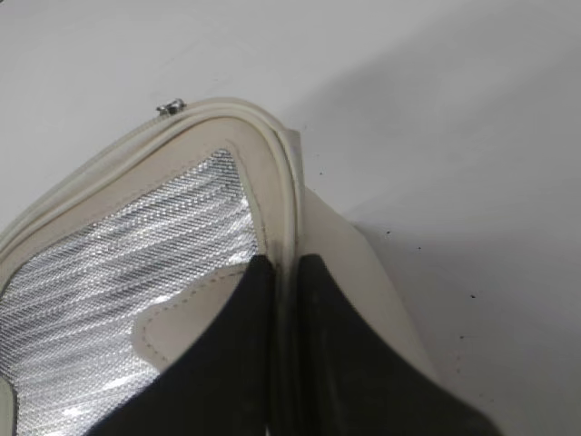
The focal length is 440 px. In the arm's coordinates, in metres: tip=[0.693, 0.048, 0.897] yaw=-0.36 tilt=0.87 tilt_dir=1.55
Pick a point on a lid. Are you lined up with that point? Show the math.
Lid: at (282, 272)
Going straight down, the gripper lands at: (361, 328)
Offset right in the picture ≈ 0.003 m
Offset up in the picture ≈ 0.003 m
Picture right, in the arm's axes = (cos(yaw), sin(yaw)) = (cos(-0.36), sin(-0.36)) = (0.936, -0.352)
Picture up, in the arm's axes = (-sin(yaw), cos(yaw)) = (0.352, 0.936)
Move = offset right × picture right + offset up × picture up = 0.003 × (0.936, -0.352) + 0.003 × (0.352, 0.936) = (0.004, 0.002) m
New position = tip + move = (0.693, 0.048) + (0.004, 0.002) = (0.697, 0.050) m
Length of the move = √(0.004² + 0.002²) = 0.004 m
Lined up (within 0.02 m)? 0.004 < 0.02, so yes
